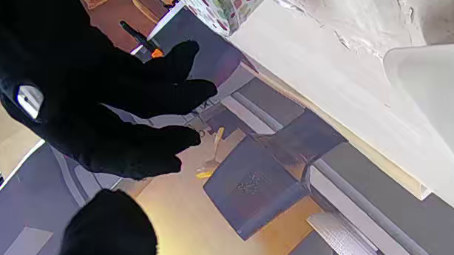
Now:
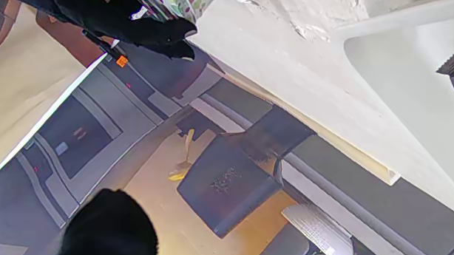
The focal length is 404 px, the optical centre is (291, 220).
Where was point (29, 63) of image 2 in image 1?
hidden
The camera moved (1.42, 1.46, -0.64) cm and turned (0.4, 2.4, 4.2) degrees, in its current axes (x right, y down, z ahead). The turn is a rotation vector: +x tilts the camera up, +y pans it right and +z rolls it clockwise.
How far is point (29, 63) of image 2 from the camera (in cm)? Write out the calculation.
Match in image 1: hidden, so can't triangulate
Estimated depth ≈ 251.4 cm
